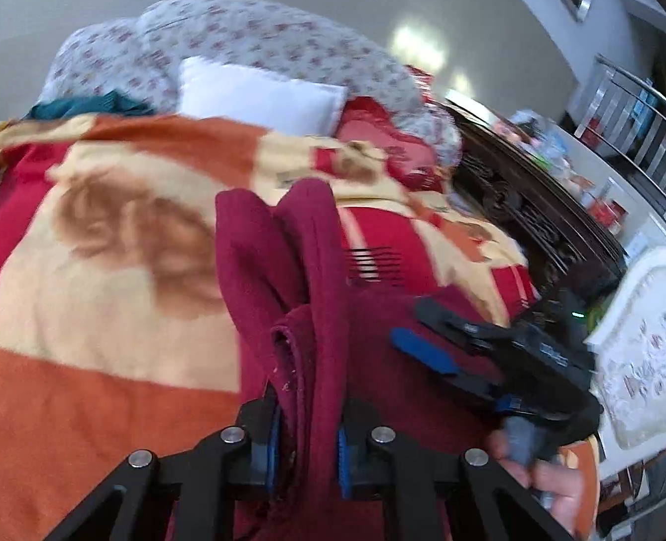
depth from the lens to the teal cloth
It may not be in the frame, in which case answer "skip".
0.448 m
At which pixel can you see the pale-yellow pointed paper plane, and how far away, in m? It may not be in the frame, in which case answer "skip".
skip
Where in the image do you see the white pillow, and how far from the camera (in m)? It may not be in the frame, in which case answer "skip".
x=255, y=96, 0.595 m
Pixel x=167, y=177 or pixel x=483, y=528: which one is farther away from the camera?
pixel x=167, y=177
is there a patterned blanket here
yes
